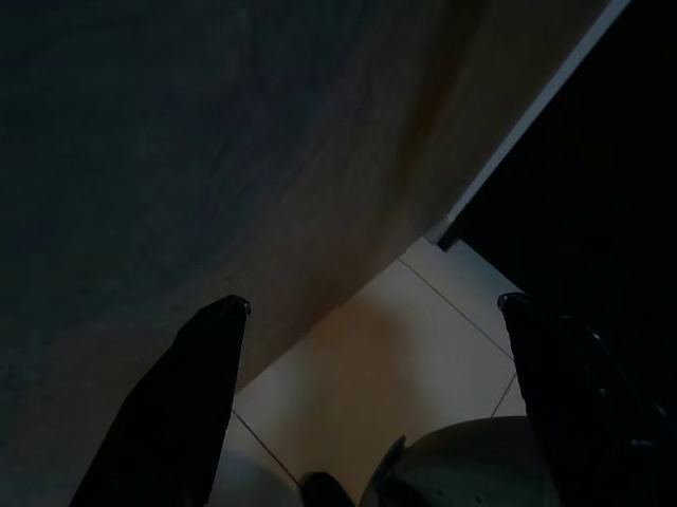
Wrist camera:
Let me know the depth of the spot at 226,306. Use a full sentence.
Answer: The camera sees the spot at 226,306 at a depth of 105 mm.
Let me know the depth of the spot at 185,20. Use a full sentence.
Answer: The camera sees the spot at 185,20 at a depth of 157 mm.
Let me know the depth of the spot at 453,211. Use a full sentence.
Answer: The camera sees the spot at 453,211 at a depth of 1194 mm.
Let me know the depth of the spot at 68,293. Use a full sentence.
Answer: The camera sees the spot at 68,293 at a depth of 217 mm.
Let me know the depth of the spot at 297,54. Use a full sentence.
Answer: The camera sees the spot at 297,54 at a depth of 219 mm.
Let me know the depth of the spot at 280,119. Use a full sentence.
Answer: The camera sees the spot at 280,119 at a depth of 249 mm.
